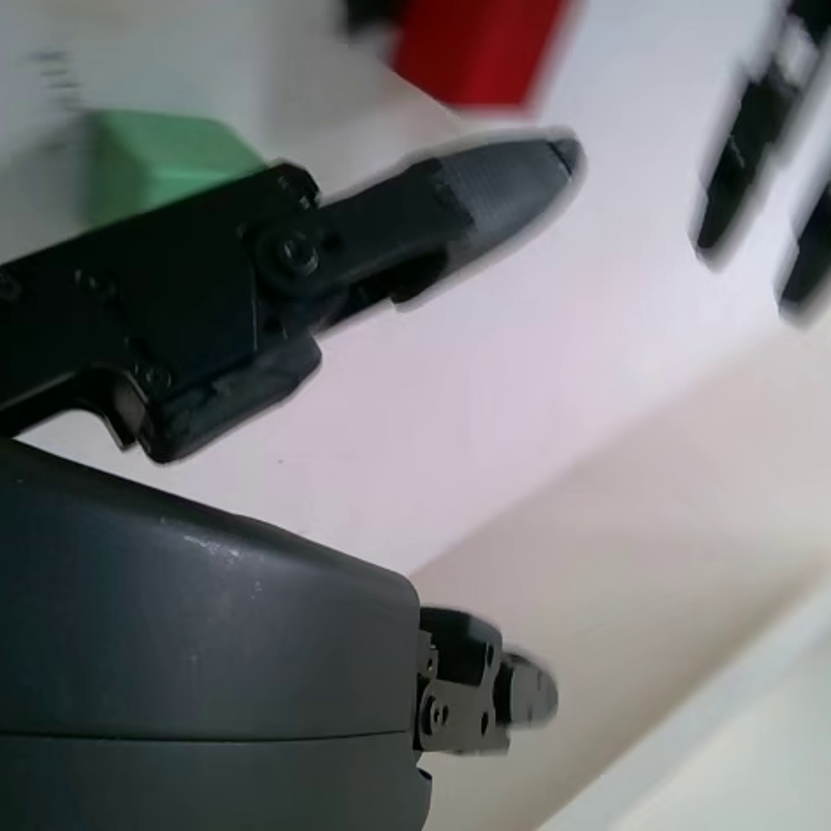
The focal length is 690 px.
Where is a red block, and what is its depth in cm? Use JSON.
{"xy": [478, 44], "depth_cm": 24.8}
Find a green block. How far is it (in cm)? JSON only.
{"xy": [155, 158], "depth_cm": 21.5}
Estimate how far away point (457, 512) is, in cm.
68.2
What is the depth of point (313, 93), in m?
0.275
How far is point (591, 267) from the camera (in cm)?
50.9
